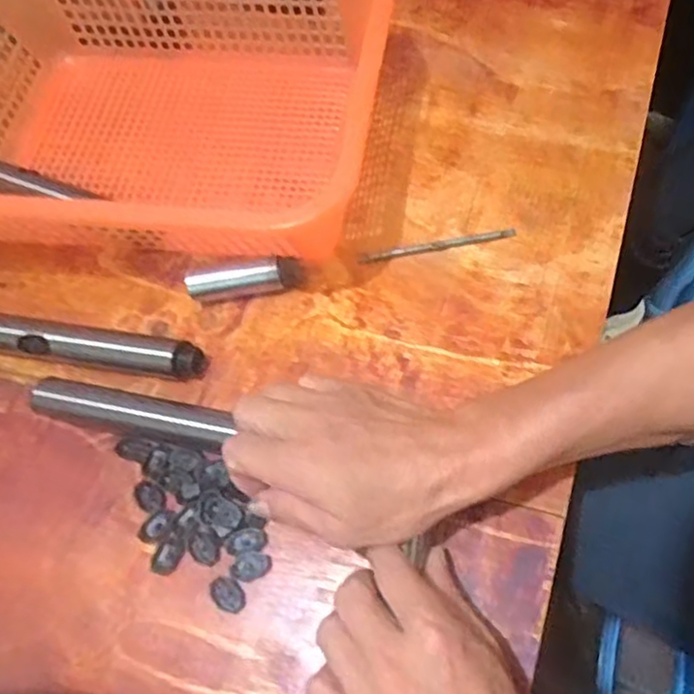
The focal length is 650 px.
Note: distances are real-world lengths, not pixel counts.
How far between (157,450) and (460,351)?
0.679ft

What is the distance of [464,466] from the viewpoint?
1.162 ft

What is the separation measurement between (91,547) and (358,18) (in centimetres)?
42.5

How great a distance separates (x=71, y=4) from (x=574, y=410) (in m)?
0.527

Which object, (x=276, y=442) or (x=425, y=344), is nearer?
(x=276, y=442)

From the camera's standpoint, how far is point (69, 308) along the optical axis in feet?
1.732

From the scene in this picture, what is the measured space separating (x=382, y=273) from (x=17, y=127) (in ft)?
1.089

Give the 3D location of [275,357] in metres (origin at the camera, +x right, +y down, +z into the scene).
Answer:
(-0.042, 0.006, 0.474)

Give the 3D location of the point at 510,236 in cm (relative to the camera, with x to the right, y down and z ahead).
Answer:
(12.6, -8.4, 47.4)

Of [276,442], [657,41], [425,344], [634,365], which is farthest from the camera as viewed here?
[657,41]

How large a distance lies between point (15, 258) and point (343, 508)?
34.1 centimetres

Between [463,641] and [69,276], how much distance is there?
0.388 m

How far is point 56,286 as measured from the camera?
0.535 m

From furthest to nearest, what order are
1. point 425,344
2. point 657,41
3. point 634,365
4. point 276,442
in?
point 657,41 → point 425,344 → point 276,442 → point 634,365

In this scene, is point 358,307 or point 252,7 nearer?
point 358,307

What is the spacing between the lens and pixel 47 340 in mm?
491

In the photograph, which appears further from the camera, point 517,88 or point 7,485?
point 517,88

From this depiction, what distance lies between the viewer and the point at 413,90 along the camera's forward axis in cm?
55.1

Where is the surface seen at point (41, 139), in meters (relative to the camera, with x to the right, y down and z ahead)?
(-0.236, -0.171, 0.592)

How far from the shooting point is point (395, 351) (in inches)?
18.05

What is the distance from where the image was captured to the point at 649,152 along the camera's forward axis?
48.01 inches

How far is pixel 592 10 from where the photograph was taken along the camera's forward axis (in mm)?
552

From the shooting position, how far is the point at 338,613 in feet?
1.120
